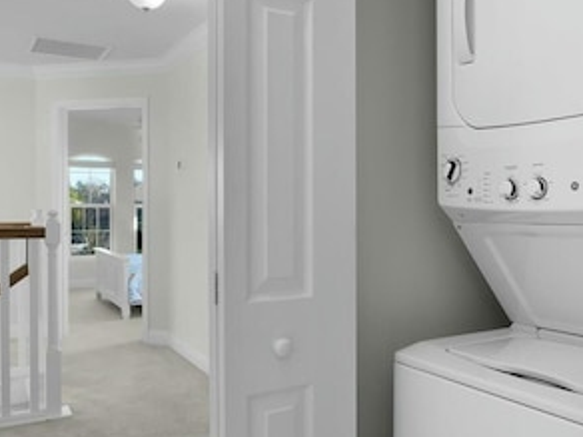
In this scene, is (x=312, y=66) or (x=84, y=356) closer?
(x=312, y=66)

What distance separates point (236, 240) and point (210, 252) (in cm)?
7

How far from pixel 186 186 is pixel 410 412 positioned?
13.4ft

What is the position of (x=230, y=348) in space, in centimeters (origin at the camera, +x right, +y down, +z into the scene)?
(-12, 27, 134)

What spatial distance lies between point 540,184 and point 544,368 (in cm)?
38

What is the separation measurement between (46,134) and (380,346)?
5.10m

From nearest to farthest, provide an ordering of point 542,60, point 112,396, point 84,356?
point 542,60 → point 112,396 → point 84,356

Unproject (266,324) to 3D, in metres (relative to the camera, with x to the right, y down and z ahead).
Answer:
(-0.05, 0.23, 1.38)

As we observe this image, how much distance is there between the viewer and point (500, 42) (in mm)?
1374

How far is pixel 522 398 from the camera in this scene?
1.15 m

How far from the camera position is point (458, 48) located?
1.48 m

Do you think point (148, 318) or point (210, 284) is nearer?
point (210, 284)

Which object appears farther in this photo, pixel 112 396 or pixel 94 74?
pixel 94 74

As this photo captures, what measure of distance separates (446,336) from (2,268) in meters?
2.84

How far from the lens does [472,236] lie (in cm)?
155

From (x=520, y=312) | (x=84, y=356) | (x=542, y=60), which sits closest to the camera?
(x=542, y=60)

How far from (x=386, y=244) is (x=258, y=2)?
0.70 m

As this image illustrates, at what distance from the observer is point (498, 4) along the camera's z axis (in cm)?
138

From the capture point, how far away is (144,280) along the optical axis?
18.9 feet

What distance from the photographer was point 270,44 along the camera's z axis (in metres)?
1.38

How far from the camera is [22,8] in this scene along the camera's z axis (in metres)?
4.27

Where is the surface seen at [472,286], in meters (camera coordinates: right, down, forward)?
(0.53, 0.20, 1.82)

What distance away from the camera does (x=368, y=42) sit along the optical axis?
1649 millimetres
